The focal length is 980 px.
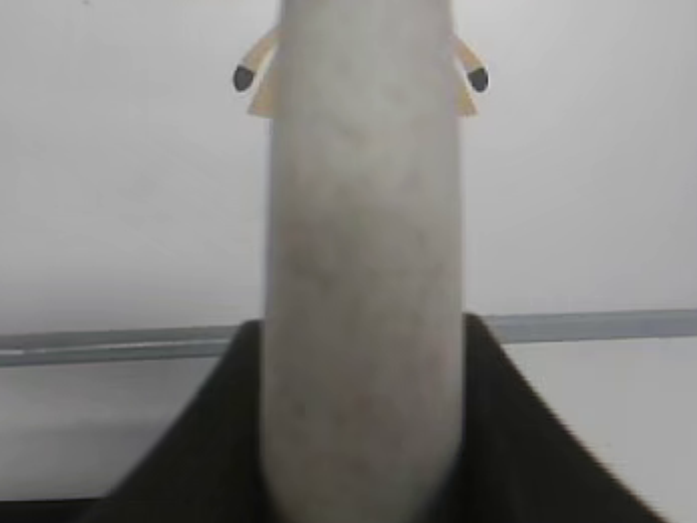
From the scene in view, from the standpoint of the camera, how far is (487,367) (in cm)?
10.3

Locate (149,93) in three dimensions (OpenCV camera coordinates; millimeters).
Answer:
(-51, -43, 252)

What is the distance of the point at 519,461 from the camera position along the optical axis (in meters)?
0.086

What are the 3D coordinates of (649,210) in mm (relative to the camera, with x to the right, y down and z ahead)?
(83, -14, 270)

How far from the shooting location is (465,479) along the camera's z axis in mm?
94

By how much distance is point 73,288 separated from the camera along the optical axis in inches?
10.17

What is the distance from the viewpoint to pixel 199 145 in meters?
0.255

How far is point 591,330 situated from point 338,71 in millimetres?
203

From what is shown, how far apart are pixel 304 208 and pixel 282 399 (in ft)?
0.057

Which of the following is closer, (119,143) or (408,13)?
(408,13)

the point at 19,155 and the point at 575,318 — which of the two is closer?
the point at 19,155

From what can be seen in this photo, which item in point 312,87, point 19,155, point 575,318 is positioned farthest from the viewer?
point 575,318

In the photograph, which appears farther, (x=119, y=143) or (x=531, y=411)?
(x=119, y=143)

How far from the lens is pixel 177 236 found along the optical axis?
25.9 cm

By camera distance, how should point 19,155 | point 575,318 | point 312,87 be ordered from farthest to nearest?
1. point 575,318
2. point 19,155
3. point 312,87

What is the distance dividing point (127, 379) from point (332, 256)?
19.3cm

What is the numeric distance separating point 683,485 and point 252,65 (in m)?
0.171

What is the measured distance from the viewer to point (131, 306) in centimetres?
26.0

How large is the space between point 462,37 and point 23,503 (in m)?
0.169

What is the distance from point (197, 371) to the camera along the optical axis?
0.271 meters

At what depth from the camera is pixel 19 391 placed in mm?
266

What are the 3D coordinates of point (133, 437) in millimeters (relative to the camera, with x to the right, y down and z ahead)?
(-58, 47, 271)
